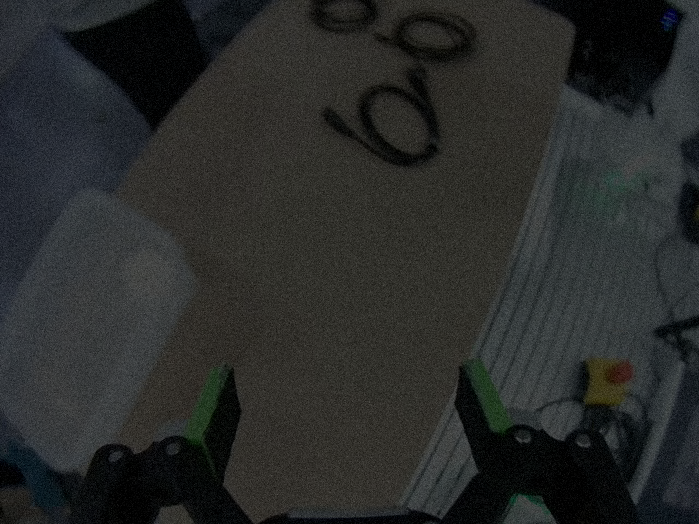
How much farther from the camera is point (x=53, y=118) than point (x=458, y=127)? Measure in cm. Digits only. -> 115.8
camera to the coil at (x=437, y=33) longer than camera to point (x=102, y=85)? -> nope
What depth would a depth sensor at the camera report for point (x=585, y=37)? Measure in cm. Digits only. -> 135.8
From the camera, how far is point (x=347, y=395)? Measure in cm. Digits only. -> 47.7
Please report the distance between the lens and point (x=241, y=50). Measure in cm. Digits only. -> 64.0
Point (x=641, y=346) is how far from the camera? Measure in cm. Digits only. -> 61.3
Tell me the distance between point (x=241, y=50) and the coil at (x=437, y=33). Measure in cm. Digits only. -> 36.9
